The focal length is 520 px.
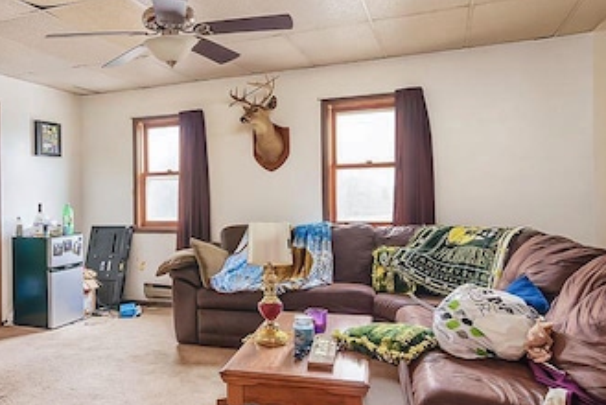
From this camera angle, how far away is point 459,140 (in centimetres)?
496

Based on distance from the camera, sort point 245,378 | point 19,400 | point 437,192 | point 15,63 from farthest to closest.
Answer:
point 437,192 → point 15,63 → point 19,400 → point 245,378

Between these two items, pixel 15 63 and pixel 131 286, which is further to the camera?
pixel 131 286

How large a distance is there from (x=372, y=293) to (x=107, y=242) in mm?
3112

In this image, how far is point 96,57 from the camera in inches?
166

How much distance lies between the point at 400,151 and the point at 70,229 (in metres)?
3.42

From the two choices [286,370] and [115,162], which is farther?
[115,162]

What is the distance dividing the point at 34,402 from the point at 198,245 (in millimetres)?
1898

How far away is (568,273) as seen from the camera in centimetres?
328

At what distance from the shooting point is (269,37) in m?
4.13

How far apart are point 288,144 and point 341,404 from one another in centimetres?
337

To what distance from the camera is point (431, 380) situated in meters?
2.28

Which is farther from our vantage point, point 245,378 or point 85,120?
point 85,120

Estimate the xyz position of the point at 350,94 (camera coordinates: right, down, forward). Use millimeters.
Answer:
(412, -1045, 5173)

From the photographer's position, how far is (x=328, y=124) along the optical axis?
5.26m

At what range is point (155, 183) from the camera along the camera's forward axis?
581 centimetres

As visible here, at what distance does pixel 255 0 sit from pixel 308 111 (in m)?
2.02

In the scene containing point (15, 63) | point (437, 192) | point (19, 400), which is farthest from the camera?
point (437, 192)

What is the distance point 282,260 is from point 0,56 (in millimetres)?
3159

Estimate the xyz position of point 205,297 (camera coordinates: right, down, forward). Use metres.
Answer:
(-0.84, 0.79, 4.25)

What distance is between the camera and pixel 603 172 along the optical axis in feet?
14.8

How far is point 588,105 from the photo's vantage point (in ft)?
15.5

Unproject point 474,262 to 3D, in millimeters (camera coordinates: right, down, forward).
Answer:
(1226, 446, 4240)
